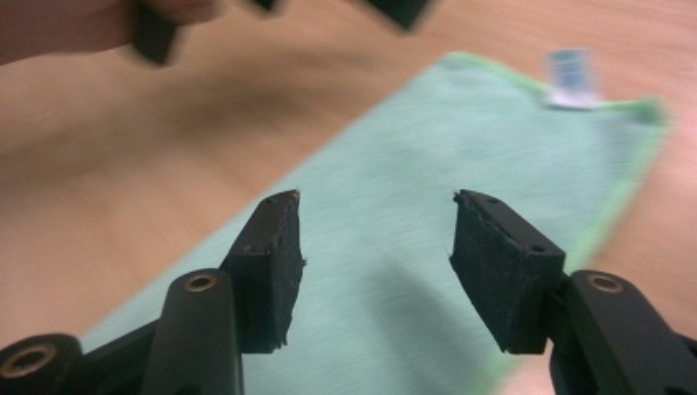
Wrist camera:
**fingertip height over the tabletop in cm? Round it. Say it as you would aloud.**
five centimetres

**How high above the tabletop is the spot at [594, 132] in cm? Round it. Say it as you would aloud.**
zero centimetres

